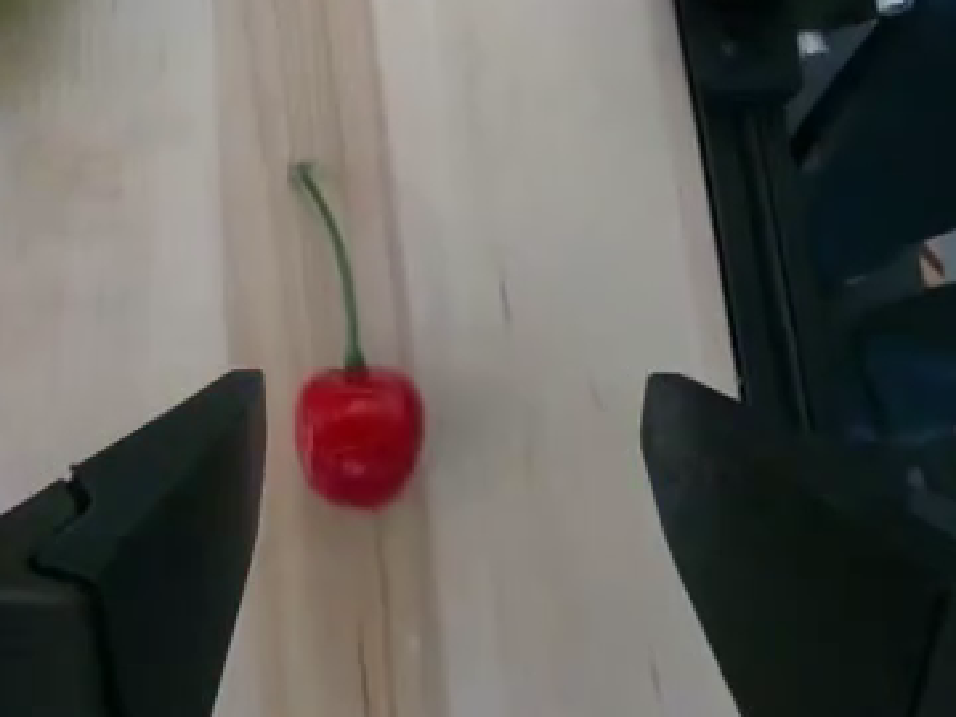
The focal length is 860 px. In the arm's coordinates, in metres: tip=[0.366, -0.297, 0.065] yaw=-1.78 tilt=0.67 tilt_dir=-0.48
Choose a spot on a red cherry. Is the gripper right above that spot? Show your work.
Red cherry: at (359, 439)
Spot straight below the gripper: (396, 433)
Error right in the picture ≈ -0.006 m
Error up in the picture ≈ -0.001 m
Picture right, in the arm's axes = (cos(yaw), sin(yaw)) = (cos(-1.78), sin(-1.78)) = (-0.208, -0.978)
Picture up, in the arm's axes = (-sin(yaw), cos(yaw)) = (0.978, -0.208)
Move = error right * picture right + error up * picture up = -0.006 * (-0.208, -0.978) + (-0.001) * (0.978, -0.208) = (0.000, 0.006) m
Target = tip + move = (0.366, -0.297) + (0.000, 0.006) = (0.366, -0.291) m
Length of the move = sqrt(0.000^2 + 0.006^2) = 0.006 m
Lined up (within 0.02 m)? 0.006 < 0.02, so yes
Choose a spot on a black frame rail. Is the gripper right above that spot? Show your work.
Black frame rail: at (771, 120)
Spot straight below the gripper: (396, 433)
Error right in the picture ≈ 0.079 m
Error up in the picture ≈ 0.064 m
Picture right, in the arm's axes = (cos(yaw), sin(yaw)) = (cos(-1.78), sin(-1.78)) = (-0.208, -0.978)
Picture up, in the arm's axes = (-sin(yaw), cos(yaw)) = (0.978, -0.208)
Move = error right * picture right + error up * picture up = 0.079 * (-0.208, -0.978) + 0.064 * (0.978, -0.208) = (0.046, -0.091) m
Target = tip + move = (0.366, -0.297) + (0.046, -0.091) = (0.412, -0.388) m
Length of the move = sqrt(0.046^2 + (-0.091)^2) = 0.102 m
Lined up (within 0.02 m)? 0.102 >= 0.02, so no
